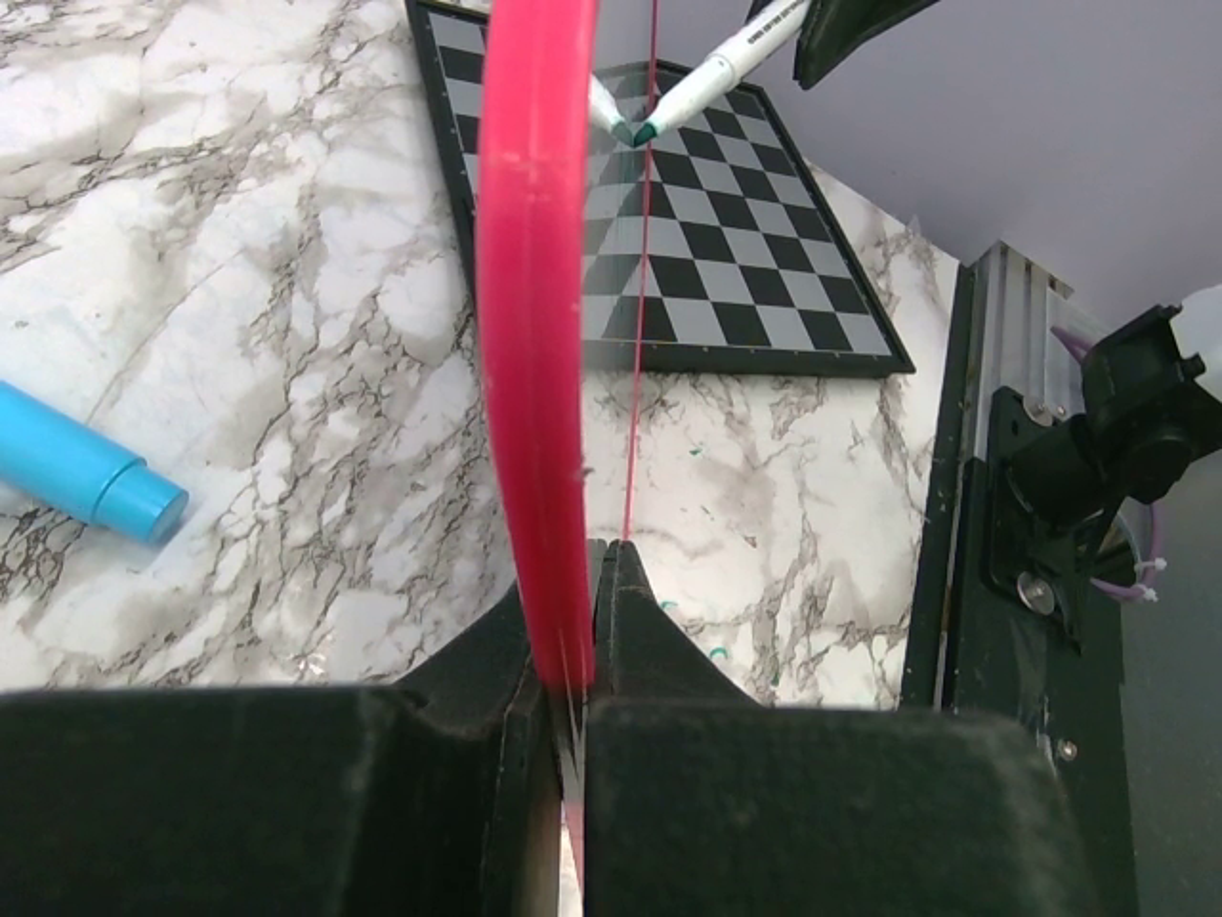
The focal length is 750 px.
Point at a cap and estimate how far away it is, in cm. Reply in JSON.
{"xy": [142, 505], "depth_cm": 27.8}
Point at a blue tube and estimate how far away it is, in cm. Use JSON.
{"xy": [52, 457], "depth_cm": 27.1}
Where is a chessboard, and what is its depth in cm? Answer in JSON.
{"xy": [753, 285], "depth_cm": 50.5}
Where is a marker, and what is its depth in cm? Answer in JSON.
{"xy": [701, 85], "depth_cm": 18.6}
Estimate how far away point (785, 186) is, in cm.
59.6
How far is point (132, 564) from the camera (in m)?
0.289
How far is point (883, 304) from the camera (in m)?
0.598
